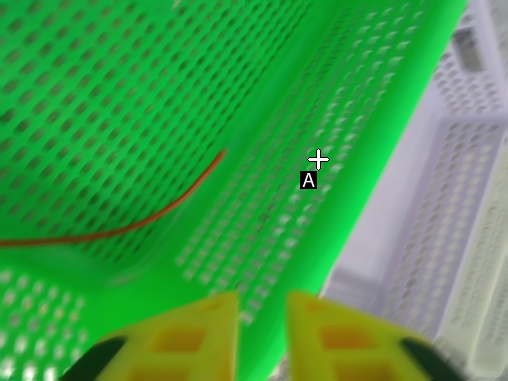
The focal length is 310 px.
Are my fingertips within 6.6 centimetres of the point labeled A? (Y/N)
N

